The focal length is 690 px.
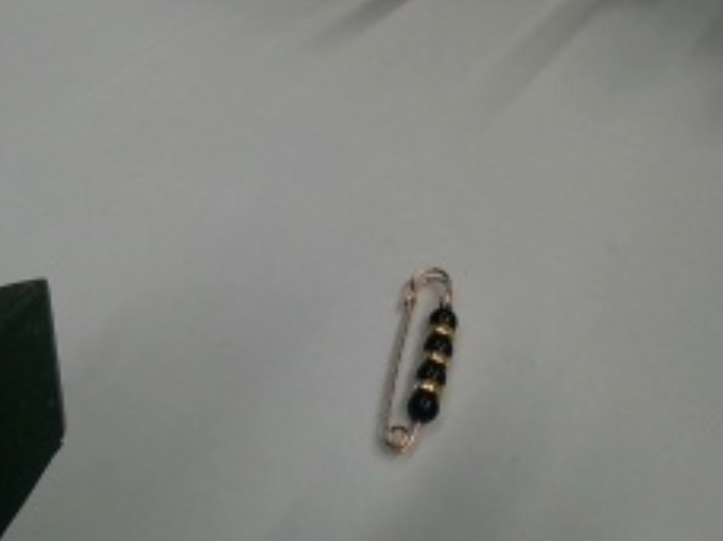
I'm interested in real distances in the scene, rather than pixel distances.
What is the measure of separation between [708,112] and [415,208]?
0.14 metres

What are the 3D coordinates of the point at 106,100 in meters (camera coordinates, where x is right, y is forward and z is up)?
(-0.086, 0.228, 0.057)

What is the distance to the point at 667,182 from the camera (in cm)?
24.2

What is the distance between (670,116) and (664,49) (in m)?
0.05

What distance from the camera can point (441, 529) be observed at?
0.15 metres

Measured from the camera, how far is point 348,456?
0.528 ft

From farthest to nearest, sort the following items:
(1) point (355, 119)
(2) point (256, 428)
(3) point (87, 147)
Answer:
(1) point (355, 119) → (3) point (87, 147) → (2) point (256, 428)

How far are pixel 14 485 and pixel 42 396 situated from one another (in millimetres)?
11

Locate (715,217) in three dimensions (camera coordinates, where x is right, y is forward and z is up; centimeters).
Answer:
(11.7, 23.3, 1.8)

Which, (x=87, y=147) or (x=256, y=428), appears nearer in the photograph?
(x=256, y=428)

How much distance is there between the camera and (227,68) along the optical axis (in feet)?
0.81

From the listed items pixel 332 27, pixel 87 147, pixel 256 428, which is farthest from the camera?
pixel 332 27

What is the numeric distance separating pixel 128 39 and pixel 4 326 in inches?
7.94

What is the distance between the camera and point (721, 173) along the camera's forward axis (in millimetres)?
250

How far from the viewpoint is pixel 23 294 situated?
0.276 feet

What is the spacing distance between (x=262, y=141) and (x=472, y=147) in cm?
7.2

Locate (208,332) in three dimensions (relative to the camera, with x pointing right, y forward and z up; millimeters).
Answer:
(-39, 176, -16)

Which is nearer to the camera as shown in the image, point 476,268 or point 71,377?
point 71,377

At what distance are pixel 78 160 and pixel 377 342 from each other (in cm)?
10.8

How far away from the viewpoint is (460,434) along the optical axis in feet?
0.55

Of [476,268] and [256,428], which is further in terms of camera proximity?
[476,268]

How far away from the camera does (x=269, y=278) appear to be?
7.48 inches

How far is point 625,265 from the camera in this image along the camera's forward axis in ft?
0.70
